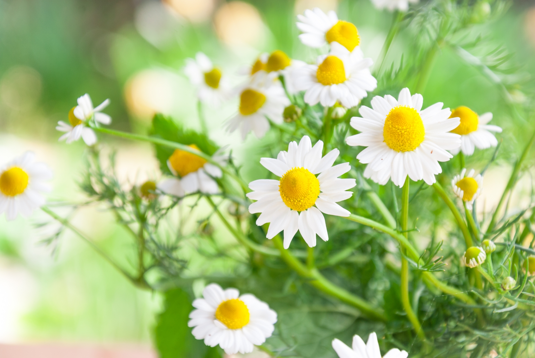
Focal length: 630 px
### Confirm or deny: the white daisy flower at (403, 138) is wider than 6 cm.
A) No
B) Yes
A)

